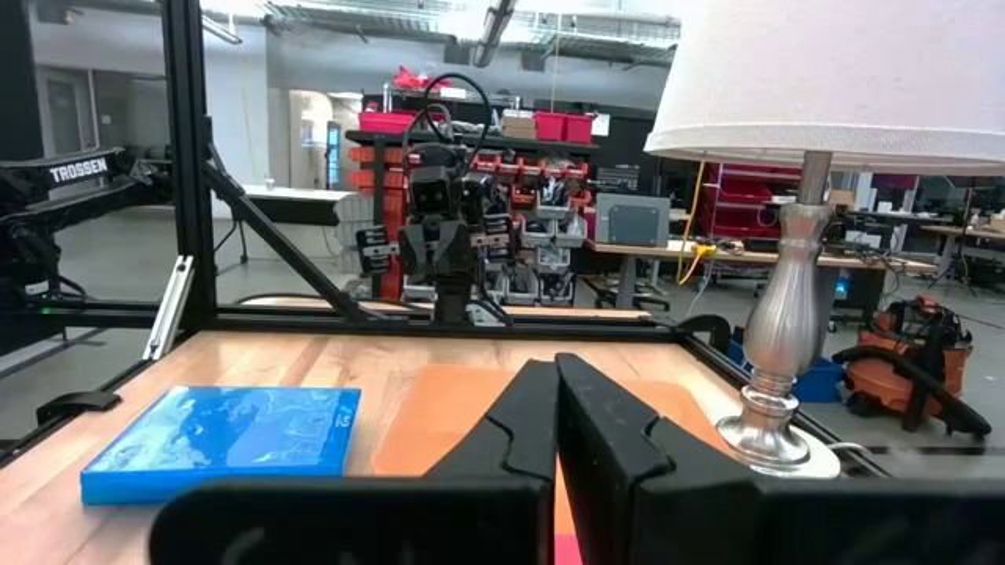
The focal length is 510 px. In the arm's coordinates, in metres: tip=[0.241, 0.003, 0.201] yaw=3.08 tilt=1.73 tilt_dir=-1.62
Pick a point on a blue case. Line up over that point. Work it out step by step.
Blue case: at (214, 432)
Going straight down, the gripper lands: below the picture
Offset right in the picture ≈ -0.231 m
Offset up in the picture ≈ 0.262 m
Picture right, in the arm's axes = (cos(yaw), sin(yaw)) = (cos(3.08), sin(3.08)) = (-0.998, 0.062)
Picture up, in the arm's axes = (-sin(yaw), cos(yaw)) = (-0.062, -0.998)
Move = offset right × picture right + offset up × picture up = -0.231 × (-0.998, 0.062) + 0.262 × (-0.062, -0.998) = (0.214, -0.276) m
Target = tip + move = (0.241, 0.003) + (0.214, -0.276) = (0.455, -0.273) m
Distance to move = √(0.214² + (-0.276)²) = 0.349 m
Lined up already (within 0.02 m)? 0.349 ≥ 0.02, so no
